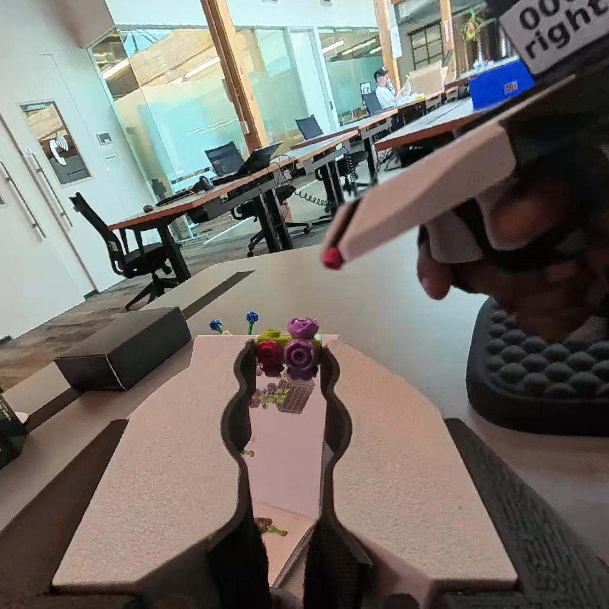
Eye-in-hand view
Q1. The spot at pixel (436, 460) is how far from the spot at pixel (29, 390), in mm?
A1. about 634mm

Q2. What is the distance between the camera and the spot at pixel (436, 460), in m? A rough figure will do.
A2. about 0.08m

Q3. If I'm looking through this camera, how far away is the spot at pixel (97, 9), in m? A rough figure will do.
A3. about 5.08m

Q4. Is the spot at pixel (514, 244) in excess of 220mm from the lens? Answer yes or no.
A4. no

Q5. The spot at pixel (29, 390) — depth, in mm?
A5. about 561mm

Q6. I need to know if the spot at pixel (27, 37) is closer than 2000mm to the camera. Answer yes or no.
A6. no

